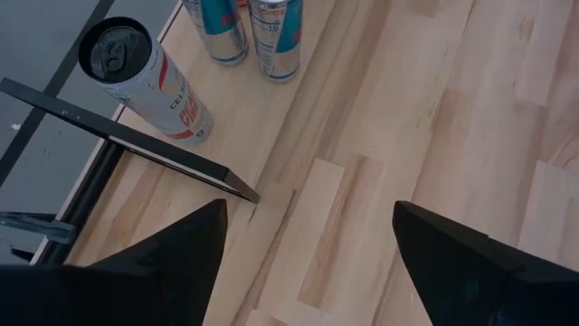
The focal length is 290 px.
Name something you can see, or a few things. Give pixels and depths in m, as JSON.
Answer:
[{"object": "white can", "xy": [149, 76], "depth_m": 0.217}, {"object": "blue cans", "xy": [277, 38], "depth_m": 0.283}]

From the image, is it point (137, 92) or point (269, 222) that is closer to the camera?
point (137, 92)

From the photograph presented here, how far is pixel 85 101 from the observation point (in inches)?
52.66

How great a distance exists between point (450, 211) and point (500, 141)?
0.122m

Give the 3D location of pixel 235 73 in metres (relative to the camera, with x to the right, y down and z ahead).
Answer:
(-0.072, -0.118, 0.375)

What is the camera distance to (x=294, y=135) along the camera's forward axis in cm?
40.1

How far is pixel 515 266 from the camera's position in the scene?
2.43 inches

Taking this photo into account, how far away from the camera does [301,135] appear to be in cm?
40.1

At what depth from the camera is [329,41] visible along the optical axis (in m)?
0.433

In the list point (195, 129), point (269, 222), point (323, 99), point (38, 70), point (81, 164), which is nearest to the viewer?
point (195, 129)

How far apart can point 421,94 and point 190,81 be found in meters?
0.315

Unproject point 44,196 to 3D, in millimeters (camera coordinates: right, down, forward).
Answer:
(-1059, 133, 1244)

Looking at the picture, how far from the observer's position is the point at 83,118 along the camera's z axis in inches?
8.70

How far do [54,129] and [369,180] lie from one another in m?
1.505

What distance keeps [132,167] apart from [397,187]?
357 millimetres

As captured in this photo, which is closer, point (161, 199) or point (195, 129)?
point (195, 129)

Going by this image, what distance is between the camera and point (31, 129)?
1.314 meters

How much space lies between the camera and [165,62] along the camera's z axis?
0.228m
